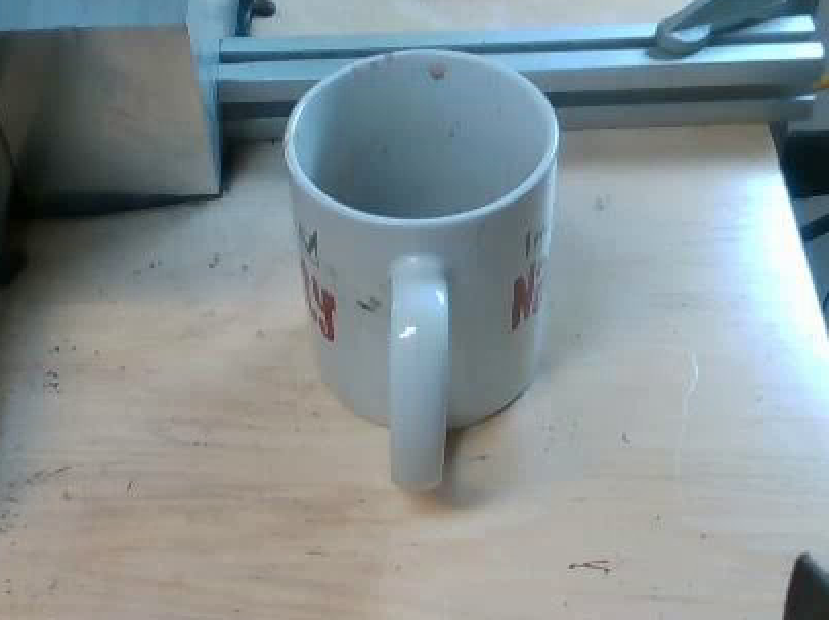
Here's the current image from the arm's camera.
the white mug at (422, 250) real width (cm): 7.7
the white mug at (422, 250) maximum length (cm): 14.2
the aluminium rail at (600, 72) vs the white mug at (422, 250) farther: aluminium rail
